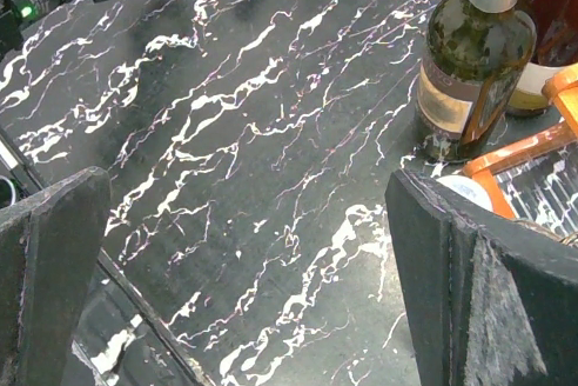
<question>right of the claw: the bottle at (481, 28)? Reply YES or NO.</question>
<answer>YES.</answer>
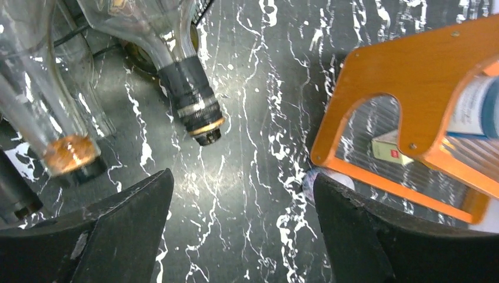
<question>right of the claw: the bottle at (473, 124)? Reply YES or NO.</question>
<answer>YES.</answer>
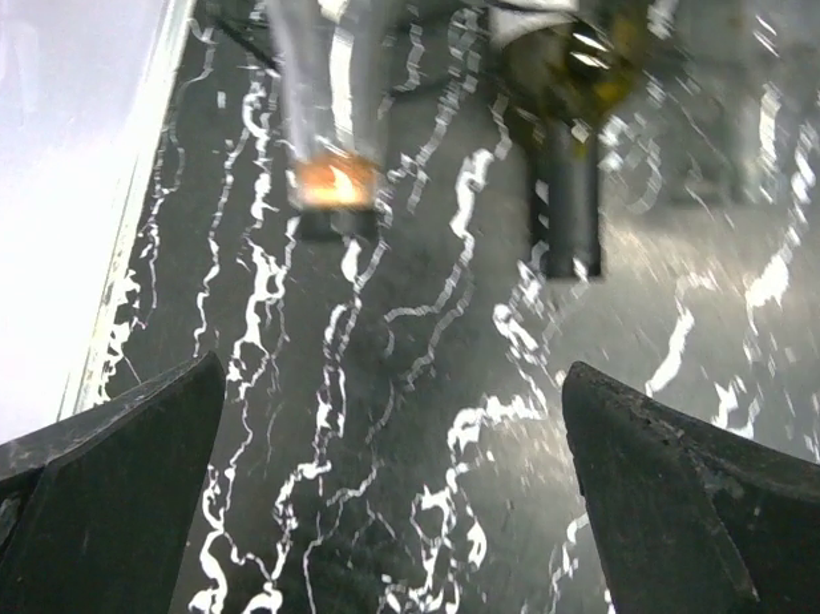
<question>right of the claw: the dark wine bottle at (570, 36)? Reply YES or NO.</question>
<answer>YES.</answer>
